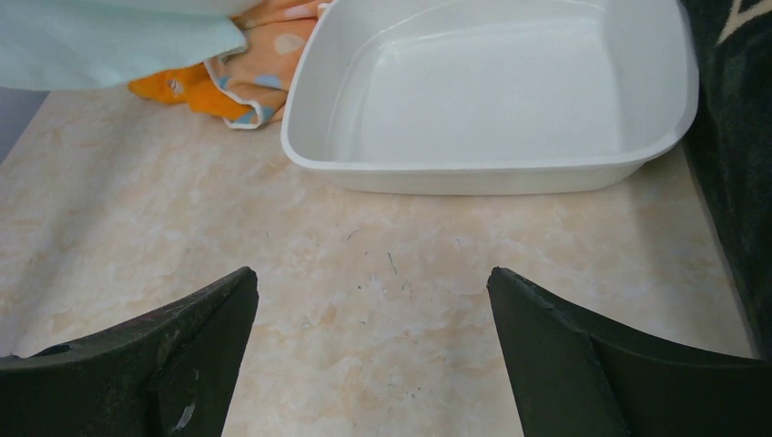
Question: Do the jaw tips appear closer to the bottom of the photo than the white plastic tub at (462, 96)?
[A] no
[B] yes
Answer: B

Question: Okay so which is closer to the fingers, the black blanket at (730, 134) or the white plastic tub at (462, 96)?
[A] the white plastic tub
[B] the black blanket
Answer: B

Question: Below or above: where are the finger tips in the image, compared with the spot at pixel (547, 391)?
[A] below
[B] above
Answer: B

